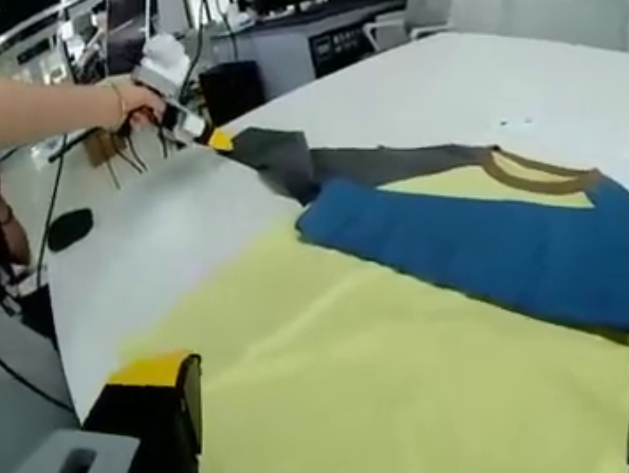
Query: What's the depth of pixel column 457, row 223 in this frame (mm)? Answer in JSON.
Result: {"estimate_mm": 310}
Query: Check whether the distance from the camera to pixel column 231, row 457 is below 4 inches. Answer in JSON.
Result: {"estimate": false}
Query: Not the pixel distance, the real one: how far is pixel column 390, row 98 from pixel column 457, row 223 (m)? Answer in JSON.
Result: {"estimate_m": 0.369}
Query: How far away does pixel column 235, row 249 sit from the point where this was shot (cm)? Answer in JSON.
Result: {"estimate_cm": 37.8}
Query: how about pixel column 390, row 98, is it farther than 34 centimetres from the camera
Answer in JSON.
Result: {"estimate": true}
